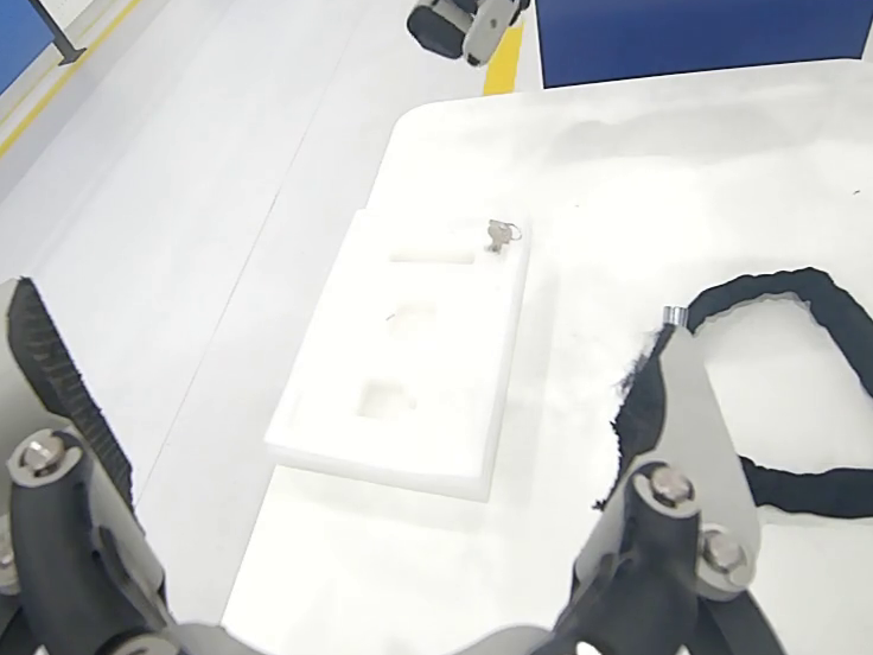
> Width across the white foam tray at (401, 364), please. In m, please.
Approximately 0.205 metres
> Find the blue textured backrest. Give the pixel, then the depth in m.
Not found
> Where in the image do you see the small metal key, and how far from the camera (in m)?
(502, 240), 0.589 metres
